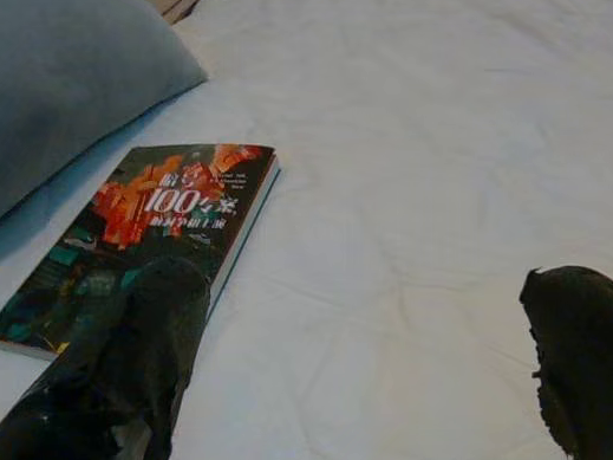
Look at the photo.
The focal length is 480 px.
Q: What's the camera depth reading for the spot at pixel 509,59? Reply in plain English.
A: From the lens, the spot at pixel 509,59 is about 46 cm away.
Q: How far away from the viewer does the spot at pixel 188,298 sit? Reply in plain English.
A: Measured from the camera, the spot at pixel 188,298 is 9 cm away.
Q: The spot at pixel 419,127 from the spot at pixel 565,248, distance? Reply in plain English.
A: Taking depth into account, the spot at pixel 419,127 and the spot at pixel 565,248 are 17 cm apart.
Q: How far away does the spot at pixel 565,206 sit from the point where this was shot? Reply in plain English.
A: From the lens, the spot at pixel 565,206 is about 32 cm away.
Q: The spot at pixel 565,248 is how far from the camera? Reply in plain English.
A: The distance between the camera and the spot at pixel 565,248 comes out to 30 cm.
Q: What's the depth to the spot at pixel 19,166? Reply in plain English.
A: In camera coordinates, the spot at pixel 19,166 has a depth of 40 cm.
